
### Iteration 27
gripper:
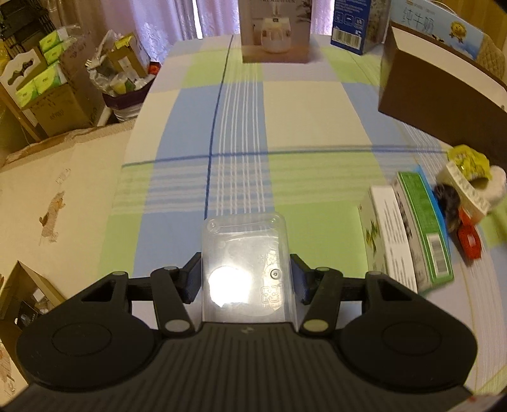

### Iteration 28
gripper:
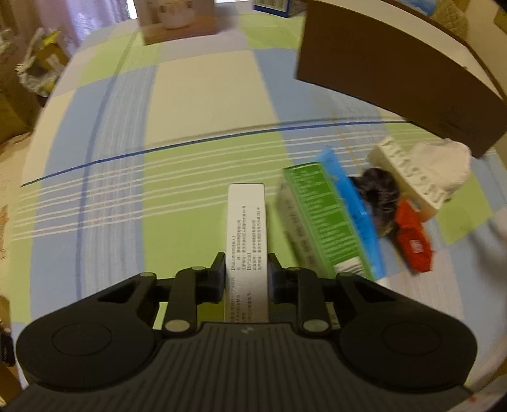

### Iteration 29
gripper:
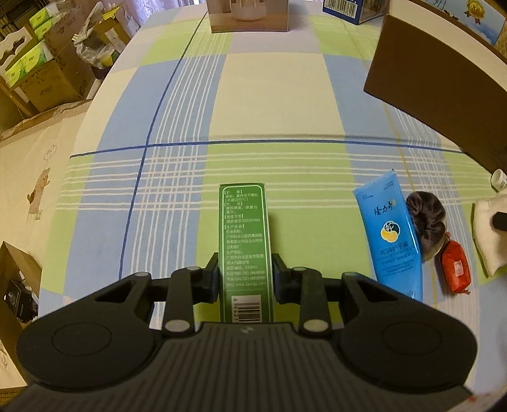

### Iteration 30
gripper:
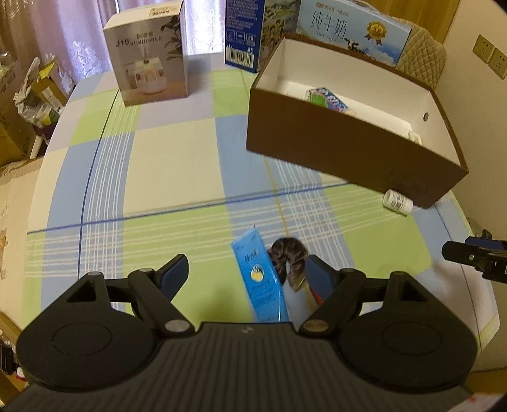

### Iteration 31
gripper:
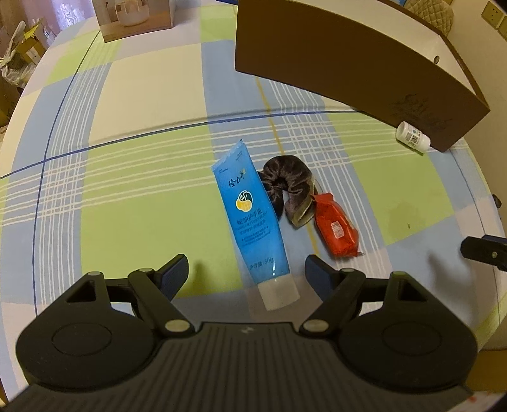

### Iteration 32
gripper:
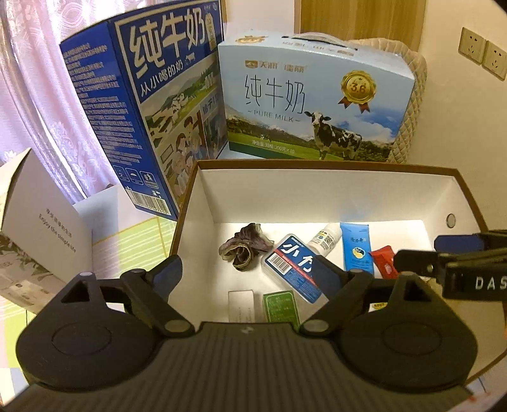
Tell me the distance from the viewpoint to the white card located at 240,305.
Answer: about 222 millimetres
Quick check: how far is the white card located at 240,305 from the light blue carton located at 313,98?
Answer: about 275 millimetres
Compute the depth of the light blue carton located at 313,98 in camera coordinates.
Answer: about 294 millimetres
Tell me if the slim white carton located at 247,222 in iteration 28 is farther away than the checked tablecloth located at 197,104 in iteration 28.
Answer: no
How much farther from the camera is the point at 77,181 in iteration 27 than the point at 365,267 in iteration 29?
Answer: 475 millimetres
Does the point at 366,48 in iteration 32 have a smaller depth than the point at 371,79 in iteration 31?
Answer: no
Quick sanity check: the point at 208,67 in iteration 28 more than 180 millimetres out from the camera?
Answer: yes
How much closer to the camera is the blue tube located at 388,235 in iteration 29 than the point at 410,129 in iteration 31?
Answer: 72 millimetres
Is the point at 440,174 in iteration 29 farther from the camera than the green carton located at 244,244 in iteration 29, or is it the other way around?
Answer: the point at 440,174 in iteration 29
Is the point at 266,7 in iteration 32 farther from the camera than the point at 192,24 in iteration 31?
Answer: yes
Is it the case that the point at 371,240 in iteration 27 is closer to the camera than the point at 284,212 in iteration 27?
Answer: yes
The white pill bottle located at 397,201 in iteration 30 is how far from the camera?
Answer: about 311 millimetres
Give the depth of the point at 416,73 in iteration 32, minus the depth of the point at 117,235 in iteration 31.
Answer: 280 millimetres
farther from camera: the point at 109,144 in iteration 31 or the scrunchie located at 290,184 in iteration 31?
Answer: the point at 109,144 in iteration 31
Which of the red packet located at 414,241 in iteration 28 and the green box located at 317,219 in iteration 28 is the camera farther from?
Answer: the red packet
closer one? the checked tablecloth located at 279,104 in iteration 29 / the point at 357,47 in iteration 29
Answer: the checked tablecloth located at 279,104 in iteration 29
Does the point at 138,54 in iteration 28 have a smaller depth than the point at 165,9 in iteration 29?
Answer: yes
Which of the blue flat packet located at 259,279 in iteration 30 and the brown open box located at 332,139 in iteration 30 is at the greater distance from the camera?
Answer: the brown open box
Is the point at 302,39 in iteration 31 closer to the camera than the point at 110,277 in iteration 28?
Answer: no
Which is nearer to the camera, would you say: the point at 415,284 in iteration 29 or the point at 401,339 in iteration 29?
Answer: the point at 401,339 in iteration 29
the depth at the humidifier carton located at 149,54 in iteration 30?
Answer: about 323 millimetres
